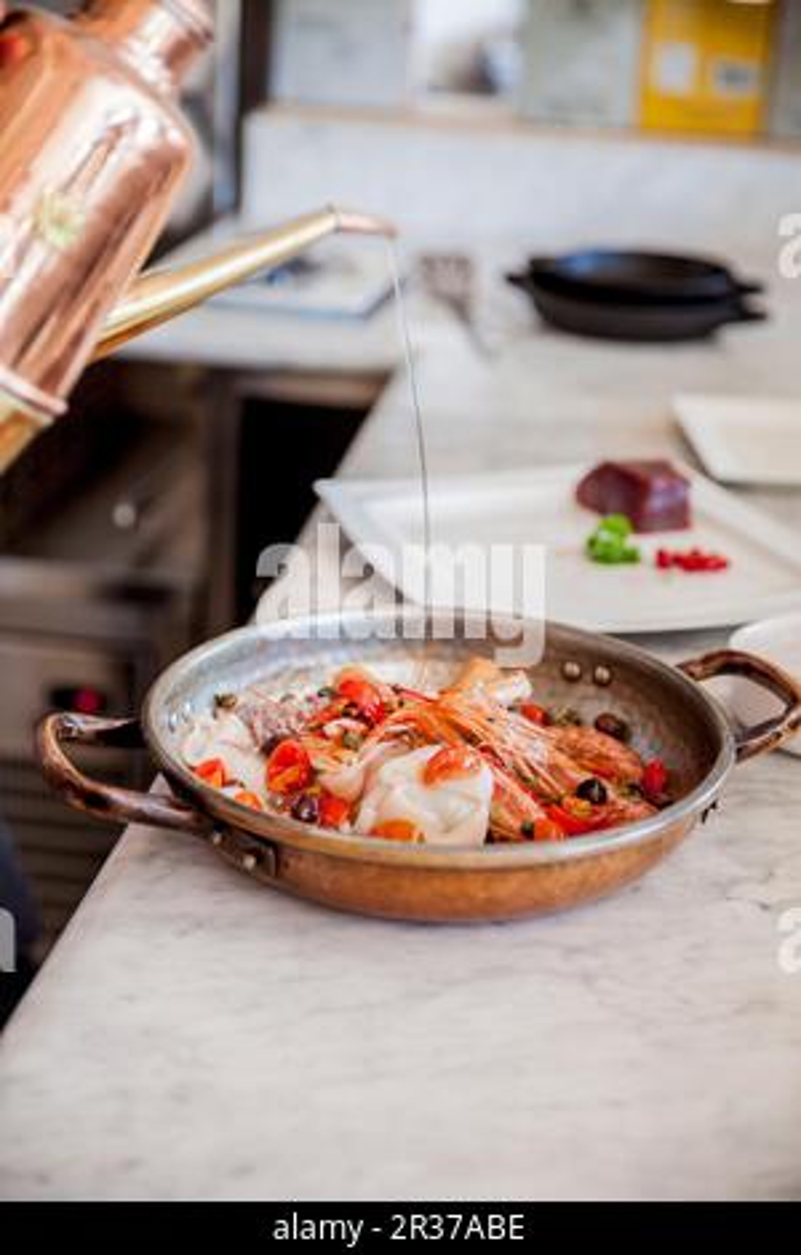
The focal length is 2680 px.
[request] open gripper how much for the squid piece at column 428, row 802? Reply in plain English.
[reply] Around 6 cm, I'd say.
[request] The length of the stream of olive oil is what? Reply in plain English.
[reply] It comes to about 25 cm.
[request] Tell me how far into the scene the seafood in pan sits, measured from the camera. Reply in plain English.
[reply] I'd estimate 130 cm.
